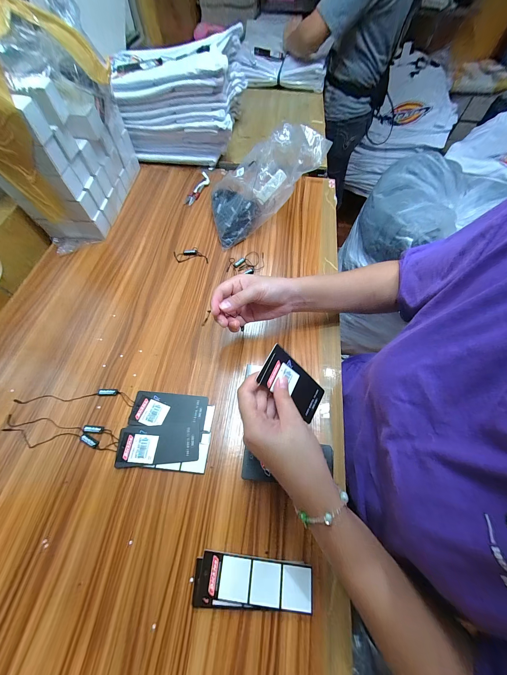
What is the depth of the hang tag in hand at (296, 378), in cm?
27.7
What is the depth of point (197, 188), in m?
0.58
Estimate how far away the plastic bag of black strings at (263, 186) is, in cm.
47.7
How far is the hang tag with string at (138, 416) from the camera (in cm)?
34.6
